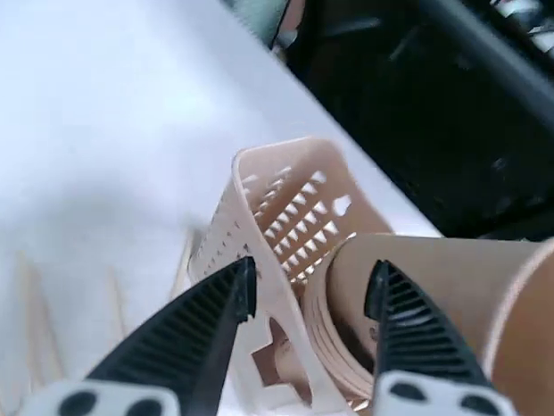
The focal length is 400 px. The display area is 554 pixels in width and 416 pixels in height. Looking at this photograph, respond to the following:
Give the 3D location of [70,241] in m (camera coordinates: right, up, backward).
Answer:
(-0.164, -0.027, -0.326)

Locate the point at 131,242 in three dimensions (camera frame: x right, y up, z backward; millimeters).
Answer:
(-122, -29, -342)

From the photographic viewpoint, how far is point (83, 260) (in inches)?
12.69

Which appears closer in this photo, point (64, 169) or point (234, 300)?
point (234, 300)

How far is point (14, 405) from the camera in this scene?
0.261 m

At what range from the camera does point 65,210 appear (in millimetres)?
336

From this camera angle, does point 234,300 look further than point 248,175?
No

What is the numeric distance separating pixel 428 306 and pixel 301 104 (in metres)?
0.418

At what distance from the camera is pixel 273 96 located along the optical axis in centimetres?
48.6

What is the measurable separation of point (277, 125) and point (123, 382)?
408 mm

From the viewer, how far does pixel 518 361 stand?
0.537 feet

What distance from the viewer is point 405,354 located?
0.289ft

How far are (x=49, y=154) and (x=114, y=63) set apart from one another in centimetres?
13.0

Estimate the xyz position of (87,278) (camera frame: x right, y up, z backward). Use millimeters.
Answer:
(-147, -55, -316)

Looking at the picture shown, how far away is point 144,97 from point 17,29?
138 mm

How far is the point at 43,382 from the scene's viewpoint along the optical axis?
0.896 feet

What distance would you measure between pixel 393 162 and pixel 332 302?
1.490 ft

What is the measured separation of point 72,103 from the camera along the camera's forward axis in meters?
0.388

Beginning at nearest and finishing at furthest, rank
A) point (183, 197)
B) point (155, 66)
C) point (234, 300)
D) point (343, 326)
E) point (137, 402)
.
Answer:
point (137, 402), point (234, 300), point (343, 326), point (183, 197), point (155, 66)

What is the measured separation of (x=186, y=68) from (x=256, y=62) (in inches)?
3.58

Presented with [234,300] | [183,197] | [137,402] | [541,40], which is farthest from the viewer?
[541,40]

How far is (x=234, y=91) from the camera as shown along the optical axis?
468mm

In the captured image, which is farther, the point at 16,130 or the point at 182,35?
the point at 182,35
